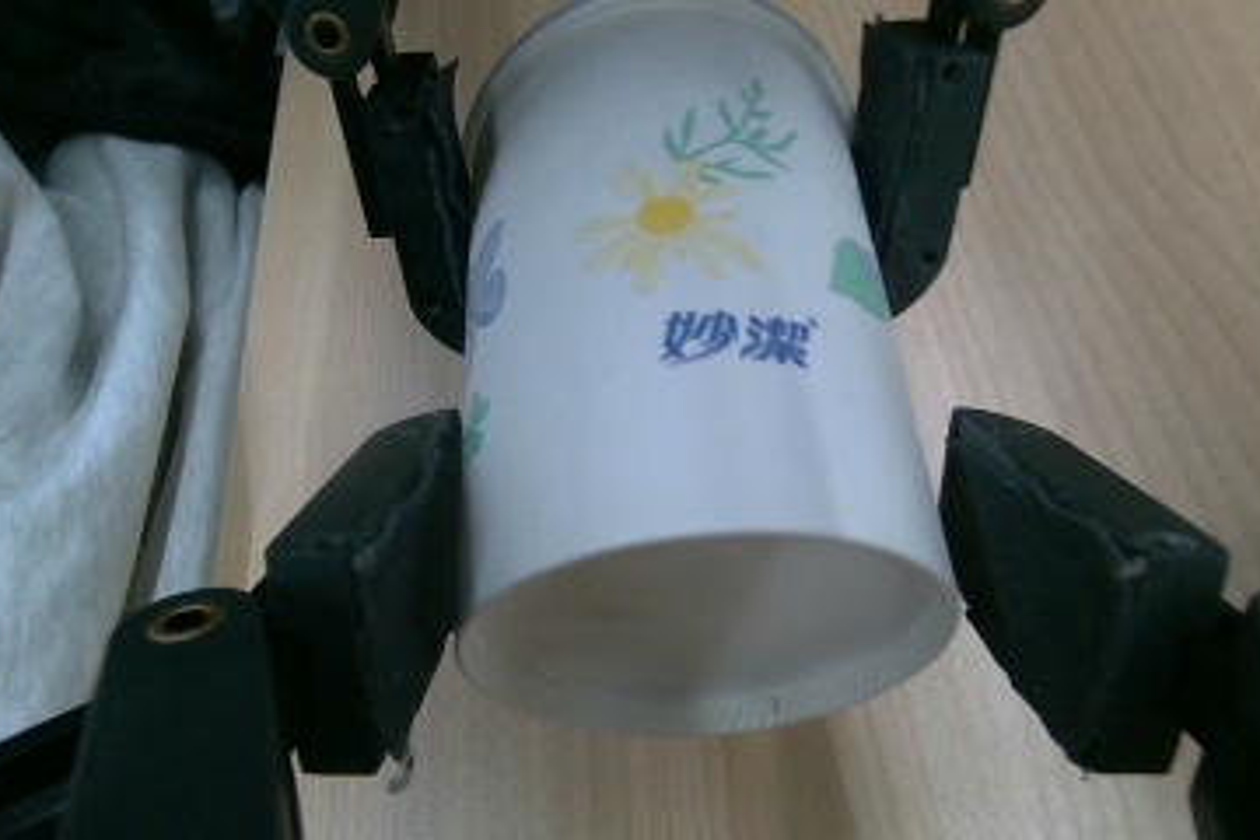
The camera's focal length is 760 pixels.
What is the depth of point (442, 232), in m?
0.10
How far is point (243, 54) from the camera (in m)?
0.27
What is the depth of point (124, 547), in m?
0.17
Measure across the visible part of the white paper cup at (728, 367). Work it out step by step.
Physical size ~ 4.6 cm
Edges: (470, 367), (897, 367)
Apparent size = 897 - 470 = 427 px
